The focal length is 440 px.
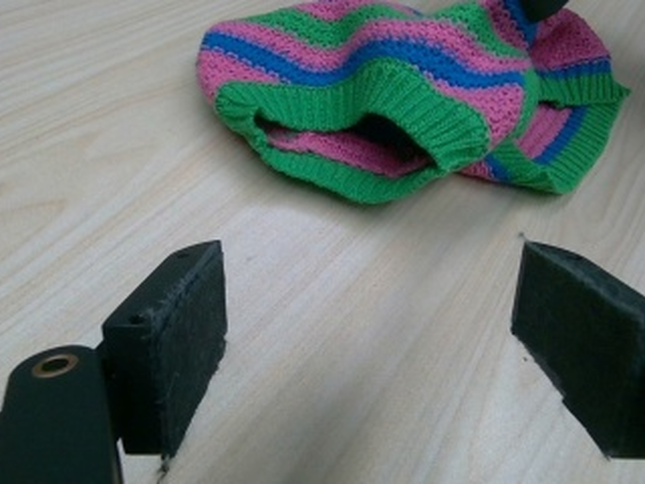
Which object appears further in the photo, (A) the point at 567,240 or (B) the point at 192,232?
(A) the point at 567,240

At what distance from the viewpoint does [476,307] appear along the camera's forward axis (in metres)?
0.162

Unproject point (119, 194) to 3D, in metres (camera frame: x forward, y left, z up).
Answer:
(0.168, 0.077, 0.018)

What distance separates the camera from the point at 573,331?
0.080m

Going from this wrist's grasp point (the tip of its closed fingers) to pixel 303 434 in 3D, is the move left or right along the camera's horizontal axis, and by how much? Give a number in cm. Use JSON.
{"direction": "left", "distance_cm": 1.8}

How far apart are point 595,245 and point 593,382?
138 millimetres

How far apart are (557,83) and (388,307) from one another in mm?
166

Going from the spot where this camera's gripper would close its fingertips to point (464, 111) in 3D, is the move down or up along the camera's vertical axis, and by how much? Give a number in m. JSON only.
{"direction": "up", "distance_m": 0.055}

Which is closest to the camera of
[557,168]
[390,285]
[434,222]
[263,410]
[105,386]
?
[105,386]

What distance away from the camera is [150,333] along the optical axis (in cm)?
6.5

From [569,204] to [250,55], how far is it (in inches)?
6.31

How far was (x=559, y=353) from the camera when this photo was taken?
0.084m

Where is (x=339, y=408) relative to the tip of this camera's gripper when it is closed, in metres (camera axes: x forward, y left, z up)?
(0.023, 0.007, -0.045)

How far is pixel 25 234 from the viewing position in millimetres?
153

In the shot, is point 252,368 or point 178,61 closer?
point 252,368

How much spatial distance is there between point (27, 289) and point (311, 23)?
0.156 meters

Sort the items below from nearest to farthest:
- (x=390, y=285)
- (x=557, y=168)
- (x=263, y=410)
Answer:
(x=263, y=410)
(x=390, y=285)
(x=557, y=168)

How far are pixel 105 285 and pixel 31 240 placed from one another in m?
0.032

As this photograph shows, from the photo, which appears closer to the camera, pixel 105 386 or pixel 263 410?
pixel 105 386

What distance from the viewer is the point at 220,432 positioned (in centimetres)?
12.6

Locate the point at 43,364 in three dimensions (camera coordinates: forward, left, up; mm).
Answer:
(66, 42, -18)

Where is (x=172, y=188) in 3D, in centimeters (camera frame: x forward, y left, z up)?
(17.3, 5.9, 2.1)

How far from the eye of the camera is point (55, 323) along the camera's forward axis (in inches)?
5.40

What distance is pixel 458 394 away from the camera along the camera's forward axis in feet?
0.468

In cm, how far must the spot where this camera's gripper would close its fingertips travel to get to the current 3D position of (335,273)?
5.1

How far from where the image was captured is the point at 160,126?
191 mm

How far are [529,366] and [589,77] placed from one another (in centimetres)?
16.2
